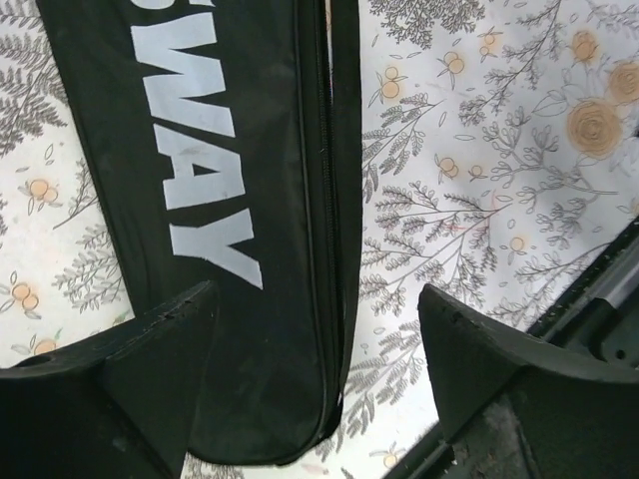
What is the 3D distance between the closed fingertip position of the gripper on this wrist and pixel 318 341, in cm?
7.3

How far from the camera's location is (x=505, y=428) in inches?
3.10

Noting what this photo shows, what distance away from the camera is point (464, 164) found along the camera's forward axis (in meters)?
0.25

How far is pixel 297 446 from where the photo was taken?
207mm

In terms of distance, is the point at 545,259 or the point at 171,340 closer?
the point at 171,340

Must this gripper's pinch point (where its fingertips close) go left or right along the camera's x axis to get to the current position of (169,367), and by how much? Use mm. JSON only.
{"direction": "left", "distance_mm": 38}

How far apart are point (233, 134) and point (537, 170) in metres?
0.20

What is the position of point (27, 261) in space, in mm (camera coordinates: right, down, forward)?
(-170, 11, 224)

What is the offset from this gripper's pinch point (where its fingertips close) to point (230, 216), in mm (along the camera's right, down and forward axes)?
(-49, -34, 68)

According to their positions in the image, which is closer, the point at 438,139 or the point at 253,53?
the point at 253,53

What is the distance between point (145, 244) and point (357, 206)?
0.13m

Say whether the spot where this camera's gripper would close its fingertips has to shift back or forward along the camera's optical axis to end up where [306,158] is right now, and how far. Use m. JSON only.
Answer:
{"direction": "forward", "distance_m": 0.067}

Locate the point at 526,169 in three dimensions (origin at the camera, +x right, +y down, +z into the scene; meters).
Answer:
(0.136, -0.049, 0.255)

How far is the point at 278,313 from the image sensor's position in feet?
0.70

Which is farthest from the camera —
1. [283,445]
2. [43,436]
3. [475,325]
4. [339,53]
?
[339,53]

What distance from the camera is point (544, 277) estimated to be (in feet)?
0.83

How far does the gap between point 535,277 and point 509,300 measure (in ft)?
0.08

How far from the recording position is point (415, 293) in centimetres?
24.5

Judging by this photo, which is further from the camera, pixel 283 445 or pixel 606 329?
pixel 606 329

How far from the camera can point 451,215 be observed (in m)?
0.25

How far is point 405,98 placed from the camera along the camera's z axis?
249 mm

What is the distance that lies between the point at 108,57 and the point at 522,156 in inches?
10.24

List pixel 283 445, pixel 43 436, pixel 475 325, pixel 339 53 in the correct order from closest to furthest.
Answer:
1. pixel 43 436
2. pixel 475 325
3. pixel 283 445
4. pixel 339 53

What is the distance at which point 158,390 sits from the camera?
0.313 feet

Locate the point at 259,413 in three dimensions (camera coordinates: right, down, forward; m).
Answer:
(-0.034, 0.093, 0.211)

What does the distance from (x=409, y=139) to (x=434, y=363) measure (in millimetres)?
162

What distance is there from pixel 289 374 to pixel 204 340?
9.2 centimetres
